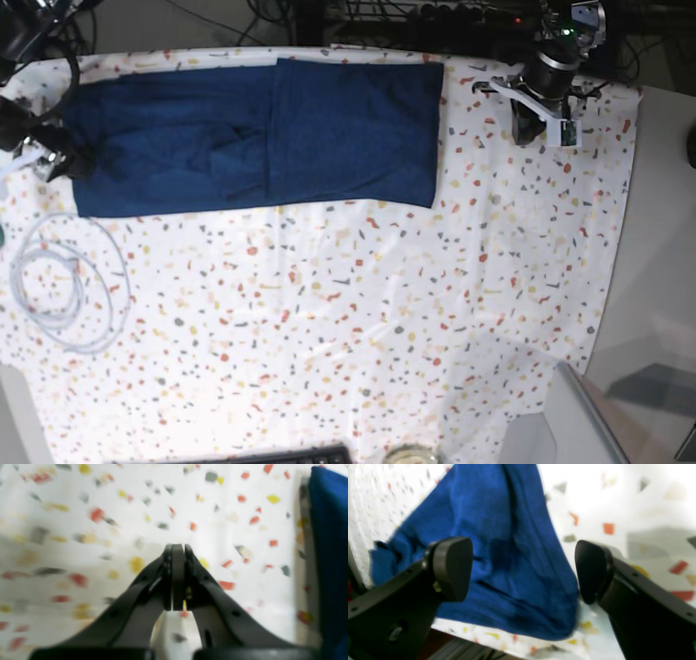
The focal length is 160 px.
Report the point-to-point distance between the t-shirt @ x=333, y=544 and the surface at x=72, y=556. 22.1 centimeters
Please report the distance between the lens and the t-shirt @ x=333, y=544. 12.4 centimeters
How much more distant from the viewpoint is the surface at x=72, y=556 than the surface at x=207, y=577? 4.7 centimeters
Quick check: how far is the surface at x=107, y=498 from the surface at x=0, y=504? 9.2 centimeters
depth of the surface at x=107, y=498 14.7 centimeters
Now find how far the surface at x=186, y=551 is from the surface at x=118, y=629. 6.9 centimeters
